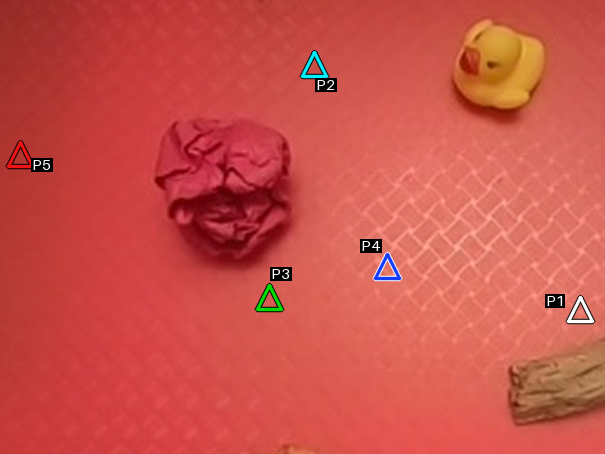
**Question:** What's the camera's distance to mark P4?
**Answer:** 30.6 centimeters

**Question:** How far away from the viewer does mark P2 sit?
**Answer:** 33.1 centimeters

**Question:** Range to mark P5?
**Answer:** 33.8 centimeters

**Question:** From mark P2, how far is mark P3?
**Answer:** 9.7 centimeters

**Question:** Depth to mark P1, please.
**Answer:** 29.1 centimeters

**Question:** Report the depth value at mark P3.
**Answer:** 30.9 centimeters

